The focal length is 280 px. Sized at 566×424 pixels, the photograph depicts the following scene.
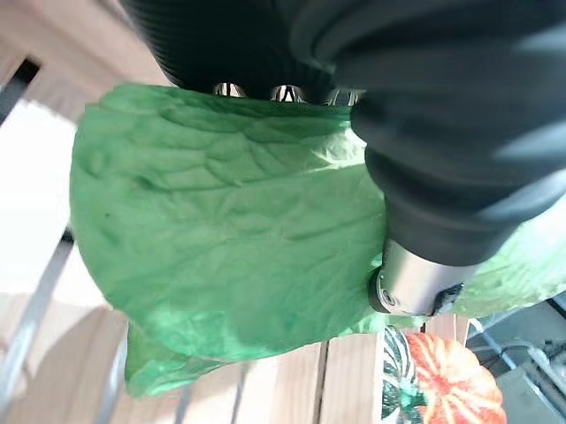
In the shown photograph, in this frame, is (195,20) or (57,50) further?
(57,50)

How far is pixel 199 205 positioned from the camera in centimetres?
9.7

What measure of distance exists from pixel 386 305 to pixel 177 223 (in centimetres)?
8.4

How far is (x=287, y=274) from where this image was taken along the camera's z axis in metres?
0.108

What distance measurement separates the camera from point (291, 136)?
0.320 feet

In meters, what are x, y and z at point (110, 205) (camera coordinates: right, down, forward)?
(-0.061, -0.008, 0.094)

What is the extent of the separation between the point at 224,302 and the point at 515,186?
9.9 centimetres

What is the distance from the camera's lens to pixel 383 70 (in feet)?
0.179

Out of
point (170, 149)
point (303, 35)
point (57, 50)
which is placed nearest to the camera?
point (303, 35)

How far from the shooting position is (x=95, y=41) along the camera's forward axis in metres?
0.237

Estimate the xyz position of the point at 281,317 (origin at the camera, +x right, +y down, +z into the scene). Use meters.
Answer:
(-0.003, 0.037, 0.113)

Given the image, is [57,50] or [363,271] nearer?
[363,271]

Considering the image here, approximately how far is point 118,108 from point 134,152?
0.014 m

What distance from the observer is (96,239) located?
0.096 m

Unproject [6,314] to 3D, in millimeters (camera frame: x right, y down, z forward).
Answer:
(-219, 67, 212)

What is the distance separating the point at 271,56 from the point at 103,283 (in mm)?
95

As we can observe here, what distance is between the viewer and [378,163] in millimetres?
73

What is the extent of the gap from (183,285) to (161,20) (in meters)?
0.084

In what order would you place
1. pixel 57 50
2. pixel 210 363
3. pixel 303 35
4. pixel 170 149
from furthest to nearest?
1. pixel 57 50
2. pixel 210 363
3. pixel 170 149
4. pixel 303 35

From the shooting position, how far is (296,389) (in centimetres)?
39.1

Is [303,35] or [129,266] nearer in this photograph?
[303,35]

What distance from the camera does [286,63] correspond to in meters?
0.077

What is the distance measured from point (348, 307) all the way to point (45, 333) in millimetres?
260
